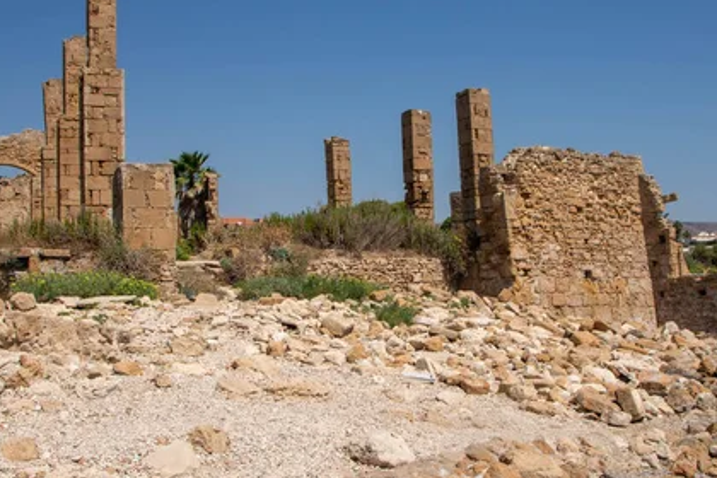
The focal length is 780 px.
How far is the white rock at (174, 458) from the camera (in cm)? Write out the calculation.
Endpoints: (145, 466), (193, 448)
Real size ≈ 37.2 cm
Apparent size = √((193 - 145)² + (466 - 448)²) = 51 px
Depth = focal length · real size / apparent size = 780 · 37.2 / 51 = 568.9 cm
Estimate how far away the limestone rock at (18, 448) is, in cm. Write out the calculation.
Endpoints: (1, 450), (39, 449)
Real size ≈ 26.9 cm
Apparent size = √((39 - 1)² + (450 - 449)²) = 38 px
Depth = focal length · real size / apparent size = 780 · 26.9 / 38 = 552.2 cm
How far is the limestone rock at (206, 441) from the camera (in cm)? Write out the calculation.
Endpoints: (189, 432), (229, 446)
Real size ≈ 32.6 cm
Apparent size = √((229 - 189)² + (446 - 432)²) = 42 px
Depth = focal length · real size / apparent size = 780 · 32.6 / 42 = 605.4 cm
